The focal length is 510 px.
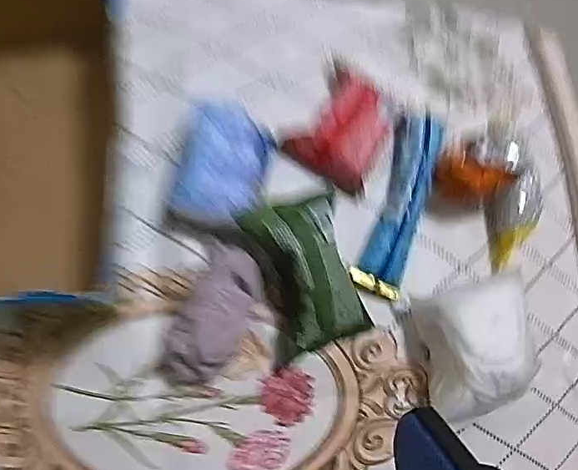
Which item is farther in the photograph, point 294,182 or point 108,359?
point 294,182

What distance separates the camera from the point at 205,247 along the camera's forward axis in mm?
393

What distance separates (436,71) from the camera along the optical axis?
1.603ft

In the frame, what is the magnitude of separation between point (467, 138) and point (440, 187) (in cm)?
7.6

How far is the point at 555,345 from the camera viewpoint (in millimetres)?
444

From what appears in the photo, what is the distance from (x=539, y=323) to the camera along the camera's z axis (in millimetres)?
446

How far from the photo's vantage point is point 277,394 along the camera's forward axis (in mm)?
377

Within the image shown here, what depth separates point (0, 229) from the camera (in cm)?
35.3

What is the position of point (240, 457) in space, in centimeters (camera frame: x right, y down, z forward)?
(-3.2, 16.7, 36.0)

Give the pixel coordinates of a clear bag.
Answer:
(513, 195)

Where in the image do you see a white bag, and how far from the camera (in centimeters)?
[479, 341], 36.7 centimeters

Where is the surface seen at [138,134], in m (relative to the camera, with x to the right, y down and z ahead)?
(-0.122, -0.084, 0.403)

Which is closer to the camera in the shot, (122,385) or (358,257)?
(122,385)

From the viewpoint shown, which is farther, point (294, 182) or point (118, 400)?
point (294, 182)

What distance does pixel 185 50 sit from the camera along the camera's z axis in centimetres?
43.3

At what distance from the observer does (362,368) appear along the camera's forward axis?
398 millimetres

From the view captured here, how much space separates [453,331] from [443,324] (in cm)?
1.0

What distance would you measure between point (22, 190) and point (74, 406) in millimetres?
175

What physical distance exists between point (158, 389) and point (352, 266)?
0.181 meters
